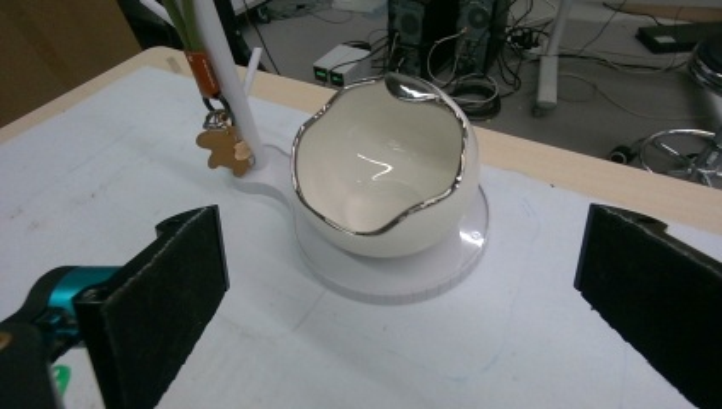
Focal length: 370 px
In the real world, how wide is the white egg-shaped bowl near (383, 152)?
Options: 25 cm | 12 cm | 52 cm | 106 cm
-> 12 cm
Tell me the distance from the viewpoint to the white egg-shaped bowl near (383, 152).
Options: 9 cm | 57 cm | 31 cm | 17 cm
-> 31 cm
